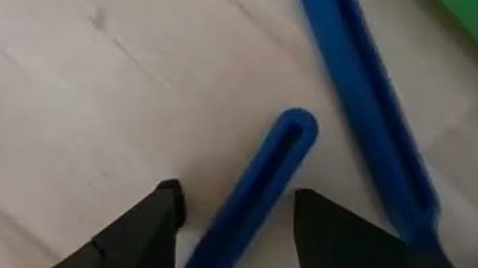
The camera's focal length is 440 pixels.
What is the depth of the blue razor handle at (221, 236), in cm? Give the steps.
Actual span ≈ 1.0 cm
Edge pixels: (208, 228), (244, 251)
Span in the image = √((244 − 208)² + (251 − 228)²) = 43 px
Distance from the camera = focal length × actual span ÷ span in the image = 440 × 1.0 ÷ 43 = 10.2 cm
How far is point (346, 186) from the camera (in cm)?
10.5
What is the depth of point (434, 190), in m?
0.10
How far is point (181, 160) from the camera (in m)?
0.11
